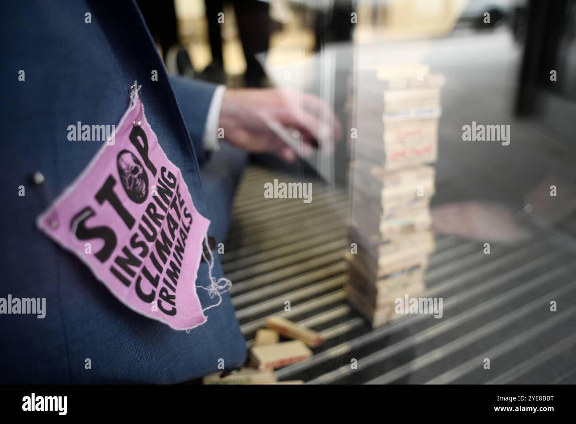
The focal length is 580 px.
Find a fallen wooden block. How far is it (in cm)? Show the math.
Pixel: (242, 377)
Edges: (202, 379), (275, 375)
Span in pixels = sqrt((275 - 202)^2 + (379 - 375)^2) = 73 px
Real span ≈ 6.2 cm
Distance from the camera = focal length * real span / span in pixels = 580 * 6.2 / 73 = 49.3 cm
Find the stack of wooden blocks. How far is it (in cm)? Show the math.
Pixel: (391, 187)
Edges: (378, 326), (401, 67)
Span in pixels = sqrt((401 - 378)^2 + (326 - 67)^2) = 260 px
Real span ≈ 25.4 cm
Distance from the camera = focal length * real span / span in pixels = 580 * 25.4 / 260 = 56.7 cm
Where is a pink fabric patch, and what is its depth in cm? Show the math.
Pixel: (135, 225)
Edges: (104, 144), (173, 327)
Span in pixels = sqrt((173 - 104)^2 + (327 - 144)^2) = 196 px
Real span ≈ 11.5 cm
Distance from the camera = focal length * real span / span in pixels = 580 * 11.5 / 196 = 34.0 cm
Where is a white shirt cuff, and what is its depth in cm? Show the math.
Pixel: (213, 120)
Edges: (208, 151), (219, 85)
Span in pixels = sqrt((219 - 208)^2 + (151 - 85)^2) = 67 px
Real span ≈ 6.5 cm
Distance from the camera = focal length * real span / span in pixels = 580 * 6.5 / 67 = 56.3 cm
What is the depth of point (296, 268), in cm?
68.8
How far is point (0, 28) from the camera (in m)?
0.32
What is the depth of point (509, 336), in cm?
57.4
